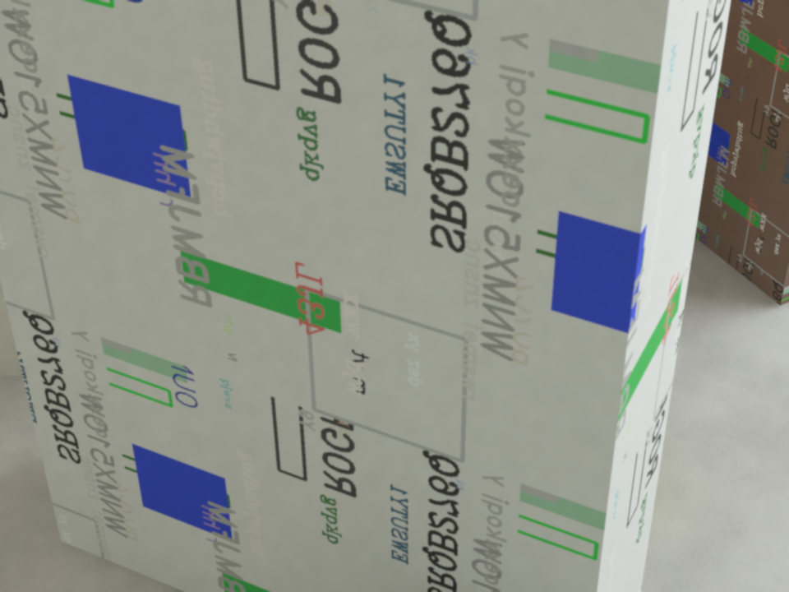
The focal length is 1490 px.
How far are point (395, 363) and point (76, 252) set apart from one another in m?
0.10

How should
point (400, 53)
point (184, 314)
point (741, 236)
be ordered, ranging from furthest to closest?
point (741, 236), point (184, 314), point (400, 53)

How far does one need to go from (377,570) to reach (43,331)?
0.13 metres

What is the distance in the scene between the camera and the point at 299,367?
42.5 centimetres

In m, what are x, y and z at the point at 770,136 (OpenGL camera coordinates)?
(0.154, 0.066, -0.610)

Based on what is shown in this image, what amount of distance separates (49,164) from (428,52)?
13.6cm

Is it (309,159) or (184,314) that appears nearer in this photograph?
(309,159)

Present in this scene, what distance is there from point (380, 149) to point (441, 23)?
42 mm

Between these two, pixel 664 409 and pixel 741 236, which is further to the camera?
pixel 741 236

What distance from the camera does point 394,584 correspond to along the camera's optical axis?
467 millimetres

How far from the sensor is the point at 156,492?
0.50 m

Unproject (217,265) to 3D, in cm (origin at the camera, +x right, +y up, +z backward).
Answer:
(-4.9, 0.9, -41.5)

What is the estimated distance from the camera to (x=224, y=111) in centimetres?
37.8

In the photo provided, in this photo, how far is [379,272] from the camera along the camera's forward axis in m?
0.39

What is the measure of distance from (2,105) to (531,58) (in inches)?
6.52

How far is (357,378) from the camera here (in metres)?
0.42

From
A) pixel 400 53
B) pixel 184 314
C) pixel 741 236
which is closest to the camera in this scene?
pixel 400 53

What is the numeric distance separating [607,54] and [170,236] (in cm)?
15.1

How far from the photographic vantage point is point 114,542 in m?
0.53

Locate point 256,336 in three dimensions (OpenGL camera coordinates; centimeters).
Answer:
(-4.0, -1.2, -42.6)

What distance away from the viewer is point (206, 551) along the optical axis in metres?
0.51

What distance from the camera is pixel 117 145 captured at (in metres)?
0.40

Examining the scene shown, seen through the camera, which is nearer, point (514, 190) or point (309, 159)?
point (514, 190)
